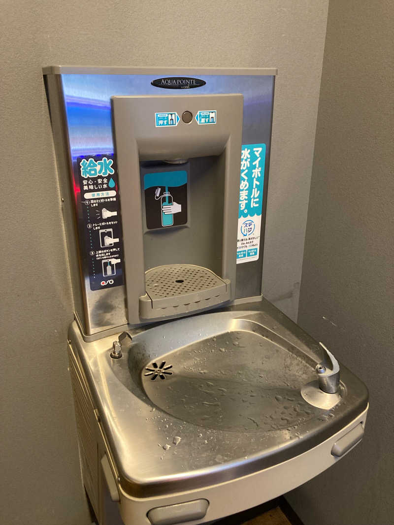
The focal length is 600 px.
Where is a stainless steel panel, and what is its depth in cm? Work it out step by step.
Position in the image: (101, 142)
Endpoints: (97, 331), (179, 69)
Size in pixels = sqrt((179 - 97)**2 + (331 - 69)**2) = 275 px
Real size ~ 53.0 cm
Distance from the camera = focal length * real size / size in pixels = 600 * 53.0 / 275 = 115.6 cm
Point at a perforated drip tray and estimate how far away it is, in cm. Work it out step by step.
Position in the image: (180, 290)
Endpoints: (140, 297), (229, 283)
Size in pixels = sqrt((229 - 140)**2 + (297 - 283)**2) = 90 px
Real size ~ 18.9 cm
Distance from the camera = focal length * real size / size in pixels = 600 * 18.9 / 90 = 126.0 cm
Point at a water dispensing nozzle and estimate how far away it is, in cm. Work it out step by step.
Position in the image: (328, 372)
Endpoints: (322, 343), (330, 393)
Size in pixels = sqrt((330 - 322)**2 + (393 - 343)**2) = 51 px
Real size ~ 9.5 cm
Distance from the camera = focal length * real size / size in pixels = 600 * 9.5 / 51 = 111.8 cm
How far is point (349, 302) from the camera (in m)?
1.431
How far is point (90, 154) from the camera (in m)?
1.108
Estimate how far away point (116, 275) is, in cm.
120.7
